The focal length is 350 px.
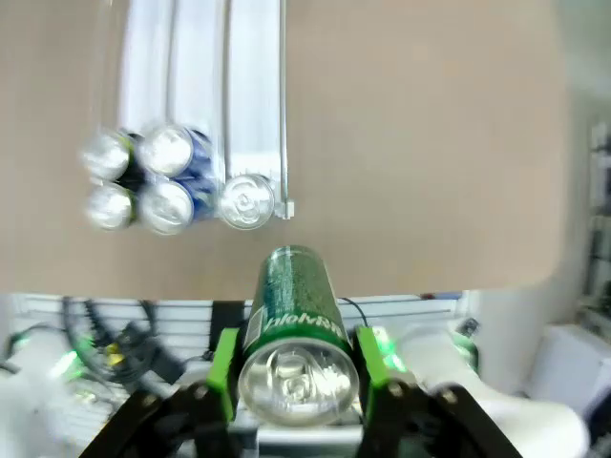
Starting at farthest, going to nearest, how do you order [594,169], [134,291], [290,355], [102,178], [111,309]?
[594,169] → [111,309] → [134,291] → [102,178] → [290,355]

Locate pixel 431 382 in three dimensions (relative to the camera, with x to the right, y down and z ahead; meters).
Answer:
(0.207, 0.241, 0.518)

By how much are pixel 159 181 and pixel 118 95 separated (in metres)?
0.218

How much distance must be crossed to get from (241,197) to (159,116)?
21.1 cm

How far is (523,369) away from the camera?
1662 mm

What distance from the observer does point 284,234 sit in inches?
18.31

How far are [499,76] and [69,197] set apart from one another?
26.90 inches

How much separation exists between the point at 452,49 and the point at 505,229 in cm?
29.3

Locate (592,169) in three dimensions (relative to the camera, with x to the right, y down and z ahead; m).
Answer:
(1.640, -0.392, 1.473)

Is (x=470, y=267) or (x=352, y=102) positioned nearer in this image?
(x=352, y=102)

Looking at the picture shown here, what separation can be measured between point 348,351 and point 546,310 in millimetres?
2031

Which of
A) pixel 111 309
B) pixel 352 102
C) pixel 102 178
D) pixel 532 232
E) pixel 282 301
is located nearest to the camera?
pixel 282 301

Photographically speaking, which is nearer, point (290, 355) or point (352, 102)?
point (290, 355)

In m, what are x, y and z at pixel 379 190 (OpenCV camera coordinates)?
(0.099, -0.064, 0.464)

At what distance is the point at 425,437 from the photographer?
8.7cm

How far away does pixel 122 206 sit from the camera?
0.319 meters

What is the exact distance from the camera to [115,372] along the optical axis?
0.607 meters

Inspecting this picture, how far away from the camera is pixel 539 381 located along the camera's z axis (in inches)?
62.69

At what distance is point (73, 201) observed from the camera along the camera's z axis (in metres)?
0.431

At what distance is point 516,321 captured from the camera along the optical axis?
5.215 feet

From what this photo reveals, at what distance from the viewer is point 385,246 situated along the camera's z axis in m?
0.481

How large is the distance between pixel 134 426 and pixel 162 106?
16.80 inches

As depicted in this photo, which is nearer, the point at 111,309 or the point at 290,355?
the point at 290,355
